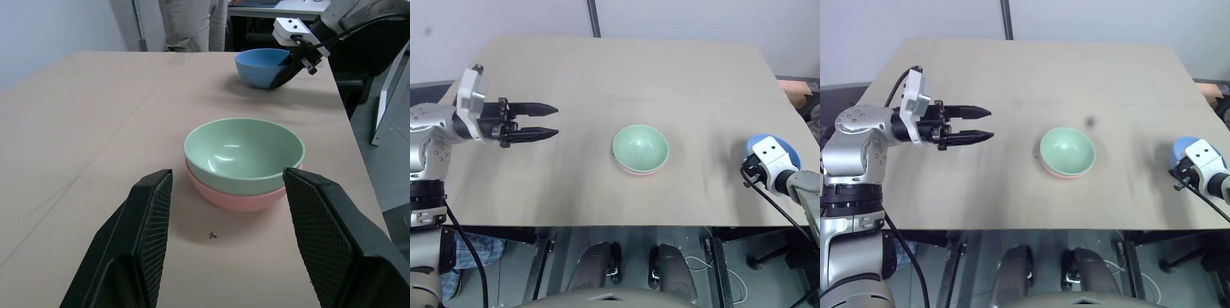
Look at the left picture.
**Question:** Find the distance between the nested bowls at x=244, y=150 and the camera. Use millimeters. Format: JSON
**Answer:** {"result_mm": 342}

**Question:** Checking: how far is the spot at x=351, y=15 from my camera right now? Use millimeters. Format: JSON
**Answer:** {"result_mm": 379}

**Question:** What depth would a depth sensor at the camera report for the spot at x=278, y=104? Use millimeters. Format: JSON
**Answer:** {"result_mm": 464}

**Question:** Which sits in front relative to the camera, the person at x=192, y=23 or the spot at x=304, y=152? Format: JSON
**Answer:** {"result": "spot at x=304, y=152"}

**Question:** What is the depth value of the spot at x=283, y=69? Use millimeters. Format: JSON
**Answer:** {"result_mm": 469}

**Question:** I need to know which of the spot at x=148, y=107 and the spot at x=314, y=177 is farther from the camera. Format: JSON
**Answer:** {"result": "spot at x=148, y=107"}

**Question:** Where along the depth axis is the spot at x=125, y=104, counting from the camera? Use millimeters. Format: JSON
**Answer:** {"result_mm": 509}

